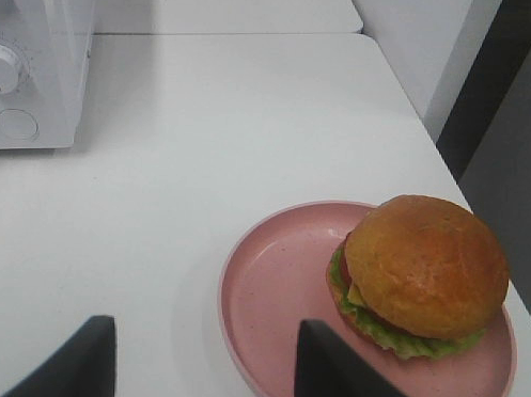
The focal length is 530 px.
Robot, how far forward along the tool axis is the shallow round pink plate at (270, 299) from your fingertips? Roughly is fine. Tell me briefly.

About 10 in, forward only.

How far ahead of the fingertips is the burger at (419, 274), measured along the gripper's pointing direction? Roughly is fine. Tell me briefly.

Looks like 8 in.

Sideways adjustment for the burger at (419, 274)? Roughly is fine. Tell me briefly.

About 5 in to the right.

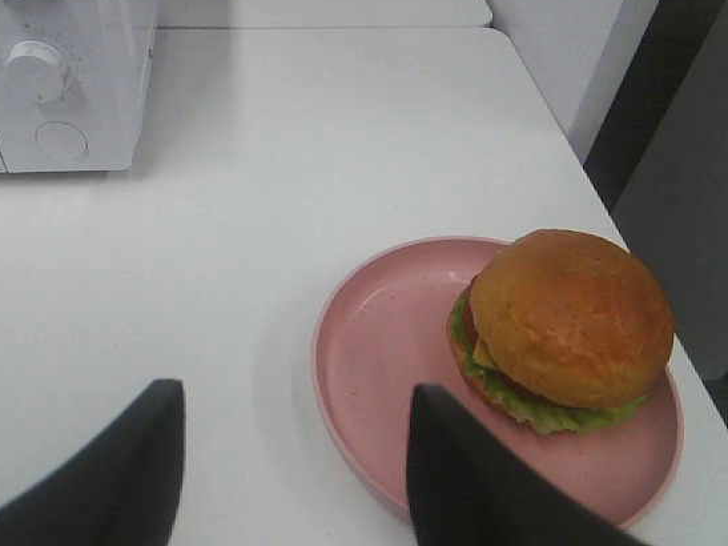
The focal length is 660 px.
Robot, how far forward along the tool axis is the burger at (568, 326) from your fingertips? Roughly is fine. Tell me briefly.

About 8 in, forward only.

How far ahead of the fingertips is the round pink plate at (382, 360), measured along the gripper's pointing direction? Roughly is fine. Tell me briefly.

Looks like 10 in.

Sideways adjustment for the burger at (568, 326)? Roughly is fine. Tell me briefly.

About 5 in to the right.

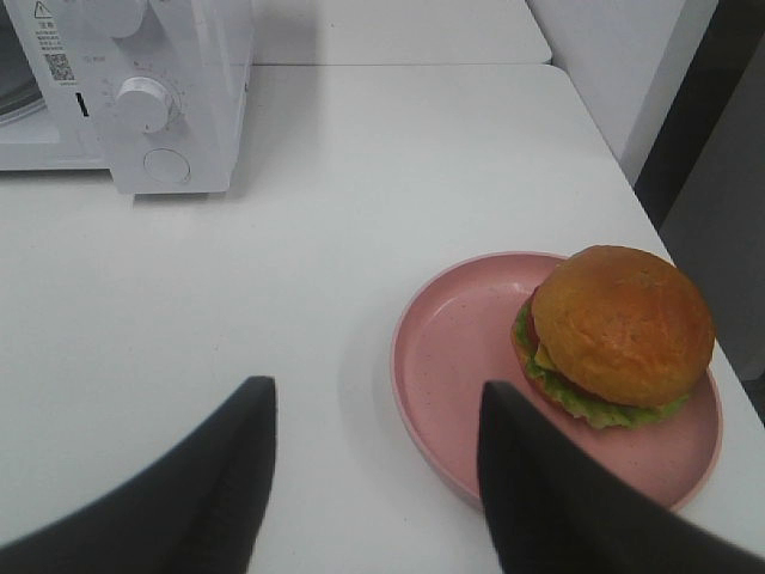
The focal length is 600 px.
Robot, how far forward along the tool axis is the round pink plate at (445, 359) from your fingertips? Roughly is fine. Tell me briefly.

About 10 in, forward only.

How far ahead of the fingertips is the burger at (622, 322), measured along the gripper's pointing direction? Roughly is fine. Tell me briefly.

Looks like 8 in.

Sideways adjustment for the round pink plate at (445, 359)? Roughly is fine. Tell me briefly.

About 2 in to the right.

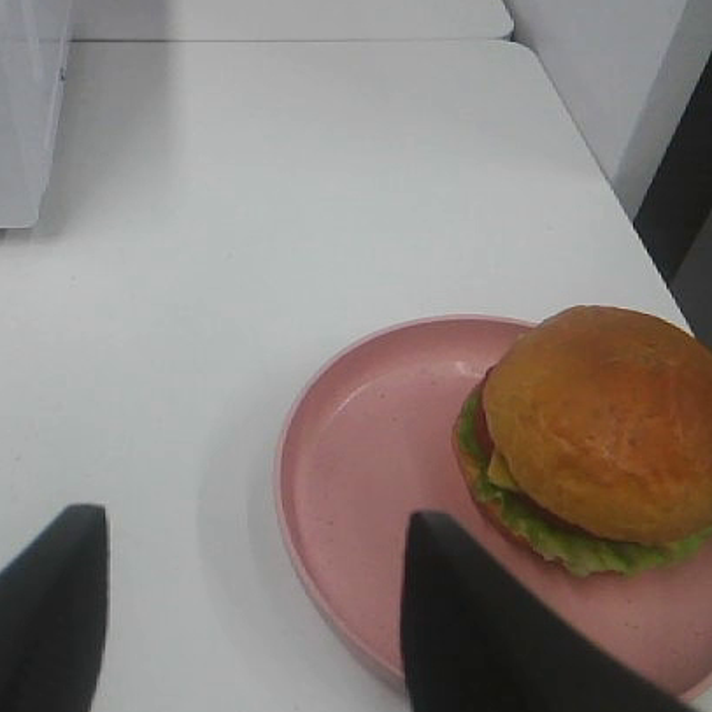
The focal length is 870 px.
Robot, how far forward along the tool axis is the round pink plate at (377, 462) from your fingertips? Roughly is fine. Tell me briefly.

About 10 in, forward only.

How far ahead of the fingertips is the burger at (607, 435), measured along the gripper's pointing direction? Roughly is fine. Tell me briefly.

Looks like 8 in.

Sideways adjustment for the burger at (607, 435)? Roughly is fine. Tell me briefly.

About 5 in to the right.

